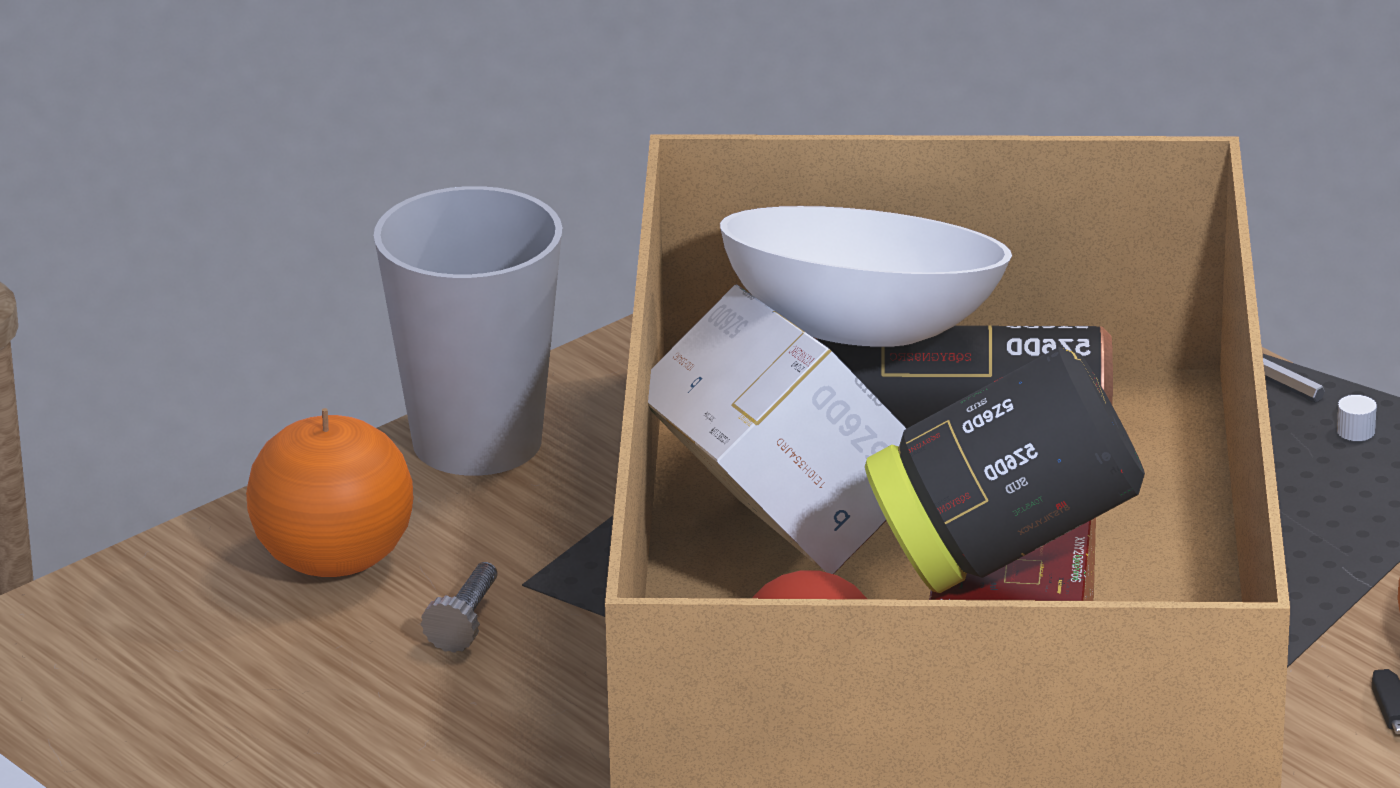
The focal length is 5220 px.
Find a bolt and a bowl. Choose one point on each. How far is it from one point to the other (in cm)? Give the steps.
Bolt: pixel (457, 612), depth ≈ 216.9 cm
Bowl: pixel (857, 297), depth ≈ 218.9 cm
Gap across the image ≈ 21.2 cm
Depth gap = 218.9 - 216.9 = 2.0 cm
Distance = √(gap across the image² + depth gap²) = √(21.2² + 2.0²) = 21.3 cm
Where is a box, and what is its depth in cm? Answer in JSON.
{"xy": [777, 425], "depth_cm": 212.5}
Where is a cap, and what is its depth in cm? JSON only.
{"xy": [1356, 418], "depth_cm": 230.7}
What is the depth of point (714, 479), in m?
2.288
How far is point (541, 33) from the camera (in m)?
4.736
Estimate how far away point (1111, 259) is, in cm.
233.5
